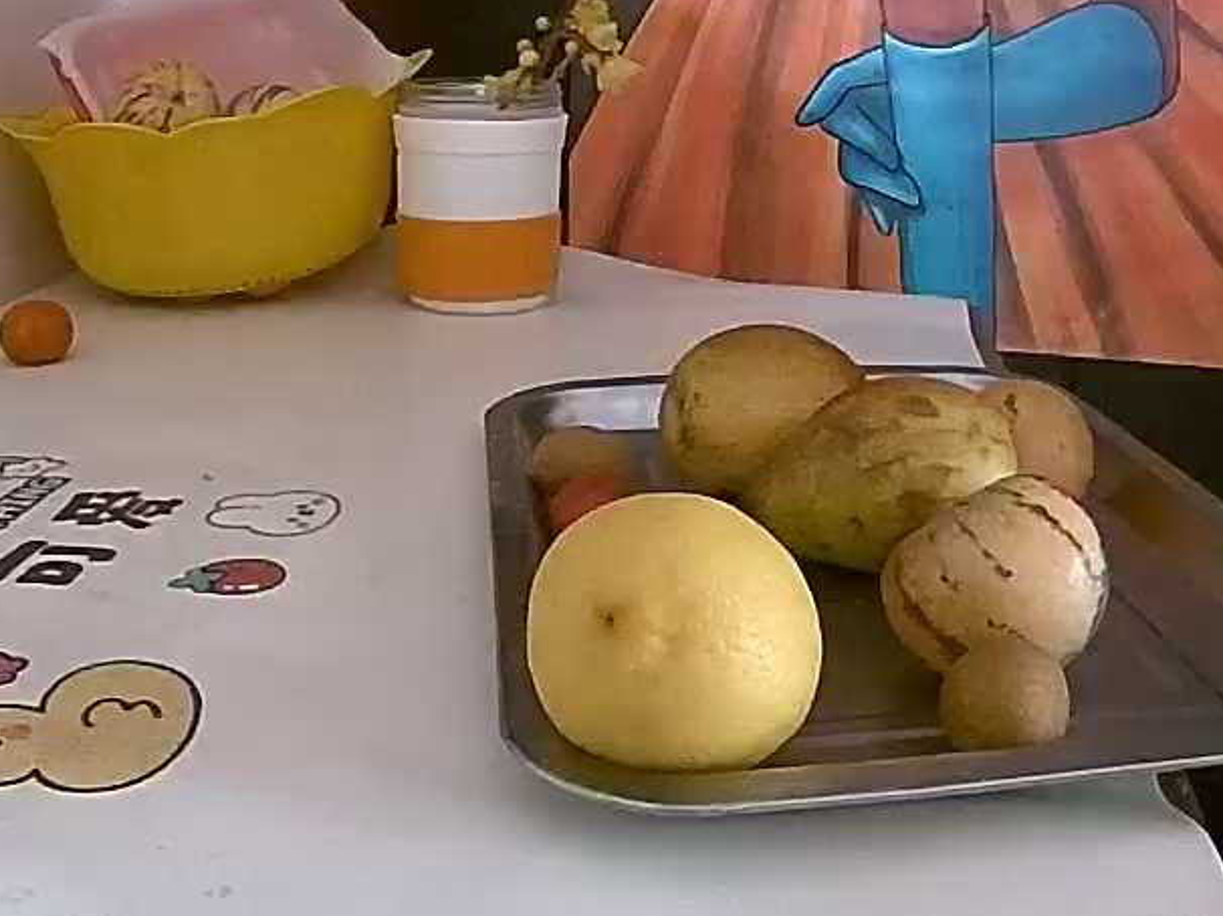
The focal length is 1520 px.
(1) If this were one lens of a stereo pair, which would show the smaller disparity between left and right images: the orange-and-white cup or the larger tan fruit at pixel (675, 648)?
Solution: the orange-and-white cup
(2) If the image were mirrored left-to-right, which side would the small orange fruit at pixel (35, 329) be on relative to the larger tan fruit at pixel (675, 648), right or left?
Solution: right
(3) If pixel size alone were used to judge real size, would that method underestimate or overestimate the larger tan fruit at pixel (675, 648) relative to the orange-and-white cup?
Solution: overestimate
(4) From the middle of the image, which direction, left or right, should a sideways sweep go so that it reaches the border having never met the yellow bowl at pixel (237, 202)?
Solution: right
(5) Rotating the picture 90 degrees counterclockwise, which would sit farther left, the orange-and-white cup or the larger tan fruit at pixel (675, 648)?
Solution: the orange-and-white cup
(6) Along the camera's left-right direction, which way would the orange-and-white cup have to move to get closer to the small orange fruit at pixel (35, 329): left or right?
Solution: left
